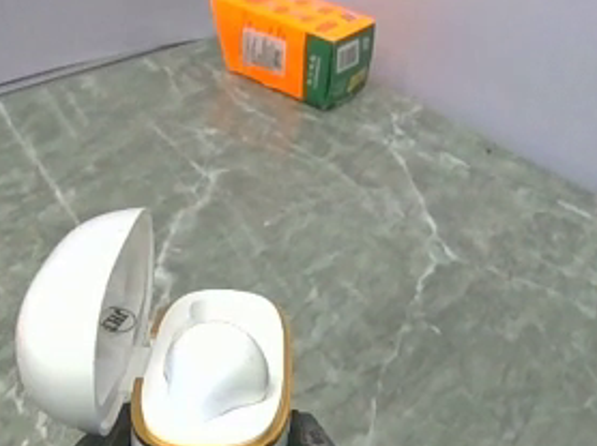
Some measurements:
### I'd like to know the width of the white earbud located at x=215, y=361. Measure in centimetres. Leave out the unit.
1.4

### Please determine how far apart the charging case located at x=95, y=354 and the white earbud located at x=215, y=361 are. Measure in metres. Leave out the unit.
0.017

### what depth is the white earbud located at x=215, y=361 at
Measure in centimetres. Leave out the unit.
11.8

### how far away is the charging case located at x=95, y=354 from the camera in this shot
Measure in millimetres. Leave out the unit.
117

